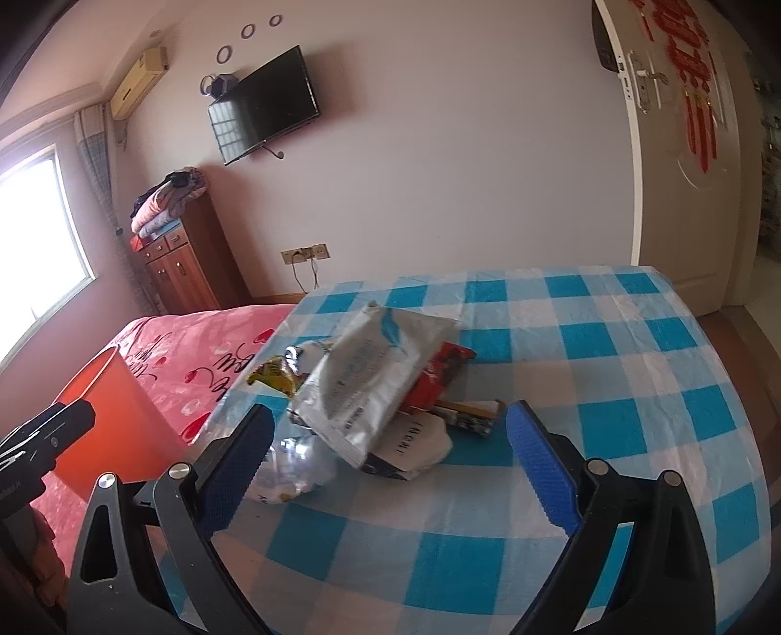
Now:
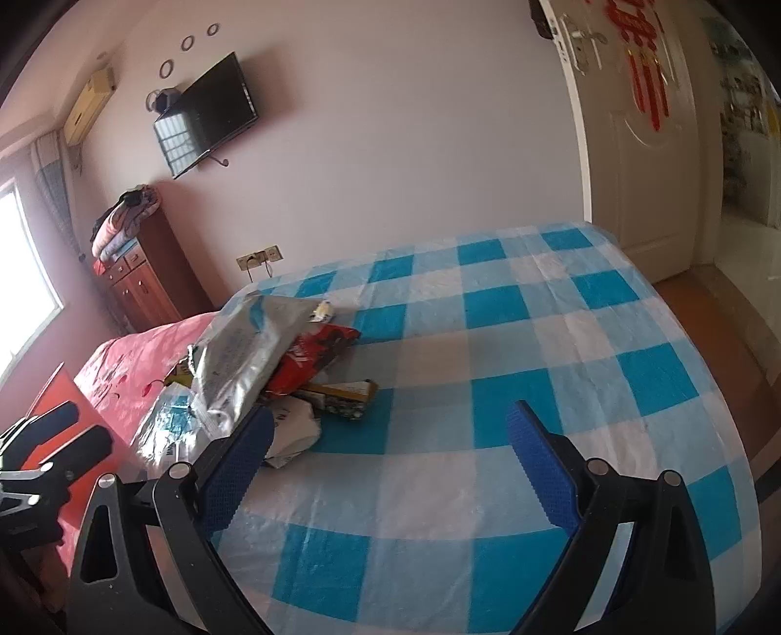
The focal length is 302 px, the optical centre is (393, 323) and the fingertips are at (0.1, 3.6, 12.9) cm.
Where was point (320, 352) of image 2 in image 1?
[443, 369]
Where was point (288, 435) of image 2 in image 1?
[424, 449]
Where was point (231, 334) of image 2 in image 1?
[360, 345]
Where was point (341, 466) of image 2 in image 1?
[474, 477]
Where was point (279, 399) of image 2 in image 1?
[417, 414]
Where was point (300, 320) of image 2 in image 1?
[439, 339]
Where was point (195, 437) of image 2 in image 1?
[309, 446]
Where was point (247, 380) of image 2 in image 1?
[384, 394]
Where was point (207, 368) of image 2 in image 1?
[329, 376]
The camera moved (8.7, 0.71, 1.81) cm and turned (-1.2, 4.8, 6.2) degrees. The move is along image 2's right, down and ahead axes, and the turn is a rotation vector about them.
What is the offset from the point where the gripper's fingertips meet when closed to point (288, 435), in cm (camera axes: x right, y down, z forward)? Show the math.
Match in image 1: (424, 449)
Lens distortion: too large to triangulate
Estimated depth ~ 18.6 cm
Right of the camera ~ -7.1 cm
Down from the camera ~ 7.6 cm
From the fingertips = (right, down, depth) - fingertips = (-7.1, 7.6, 18.6) - (0.1, 3.6, 12.9) = (-7.2, 4.0, 5.7) cm
Is that point where the fingertips would close? no
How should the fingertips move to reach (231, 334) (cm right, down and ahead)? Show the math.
Match in image 1: (360, 345)
Lens distortion: too large to triangulate
Estimated depth ~ 22.1 cm
Right of the camera ~ -13.3 cm
Down from the camera ~ 0.9 cm
From the fingertips = (right, down, depth) - fingertips = (-13.3, 0.9, 22.1) - (0.1, 3.6, 12.9) = (-13.4, -2.7, 9.2) cm
Is that point where the fingertips would close? no
